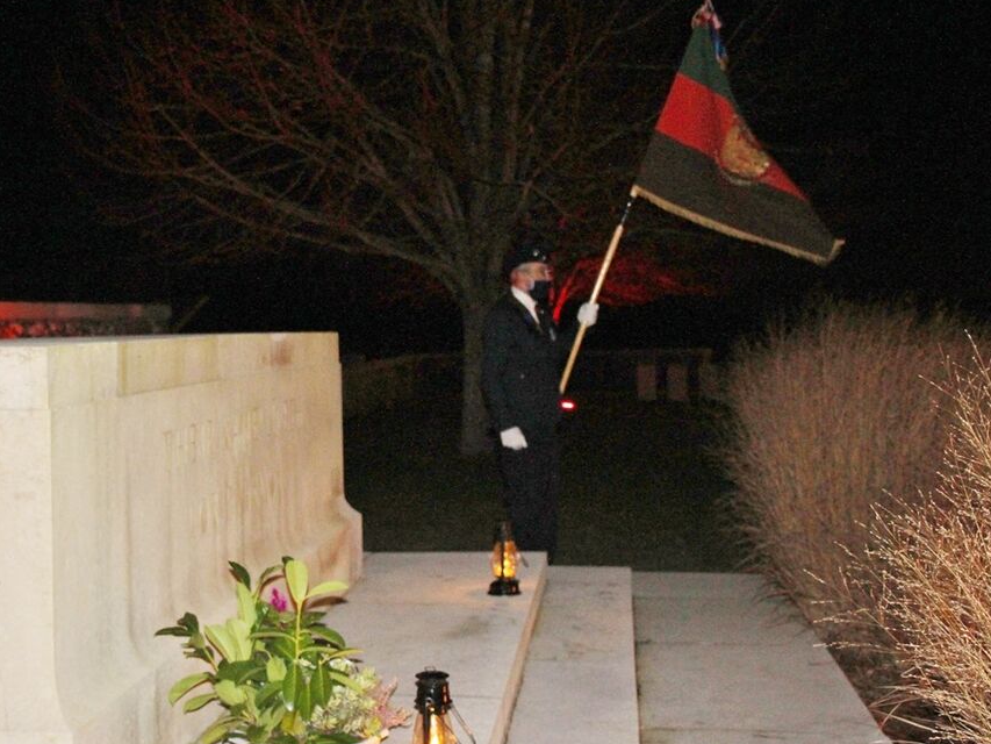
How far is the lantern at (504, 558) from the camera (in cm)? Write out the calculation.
Endpoints: (504, 521), (504, 596)
Actual span ~ 40.7 cm
Span in pixels = 596 - 521 = 75 px
Focal length ~ 1490 px
Depth = focal length * actual span / span in pixels = 1490 * 40.7 / 75 = 808.6 cm
